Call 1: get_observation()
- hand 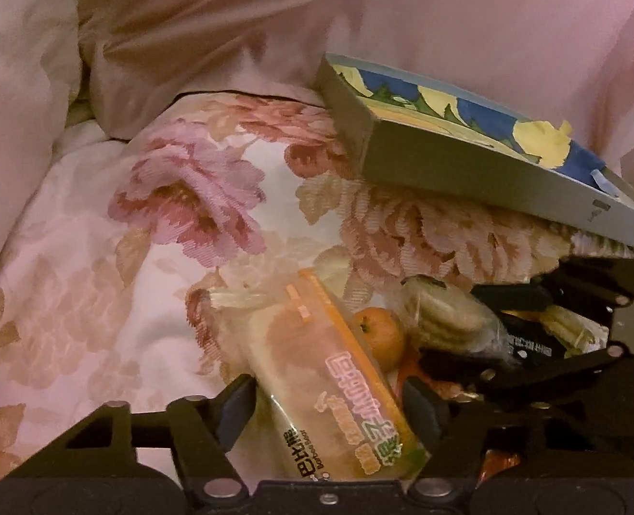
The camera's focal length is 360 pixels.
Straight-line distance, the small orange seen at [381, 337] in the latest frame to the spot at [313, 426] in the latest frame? 0.077 meters
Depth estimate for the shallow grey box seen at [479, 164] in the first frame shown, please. 0.178 meters
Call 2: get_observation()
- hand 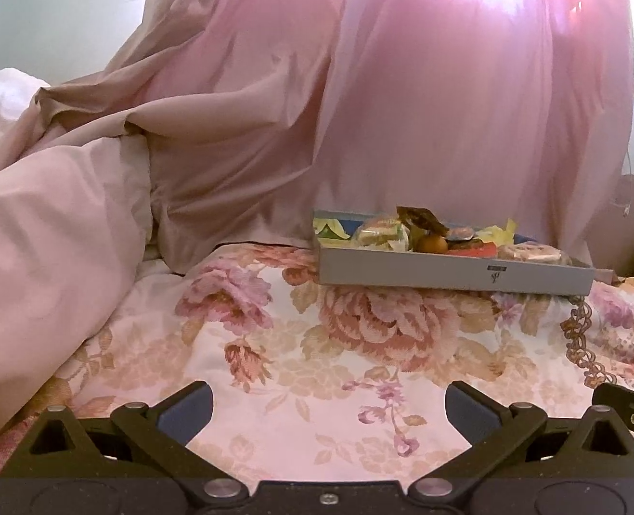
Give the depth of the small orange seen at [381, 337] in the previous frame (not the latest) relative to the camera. 0.184 meters
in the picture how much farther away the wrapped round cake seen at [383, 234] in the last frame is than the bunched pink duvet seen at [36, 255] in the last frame 0.155 meters
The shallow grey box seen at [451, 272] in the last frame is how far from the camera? 0.340 meters
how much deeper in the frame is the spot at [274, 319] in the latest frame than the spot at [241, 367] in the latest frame 0.052 meters
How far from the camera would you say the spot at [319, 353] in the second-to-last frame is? 0.138 meters
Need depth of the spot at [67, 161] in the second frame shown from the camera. 0.264 meters
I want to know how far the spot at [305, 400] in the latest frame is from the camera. 0.281 meters
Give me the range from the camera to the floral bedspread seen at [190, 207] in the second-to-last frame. 0.204 meters
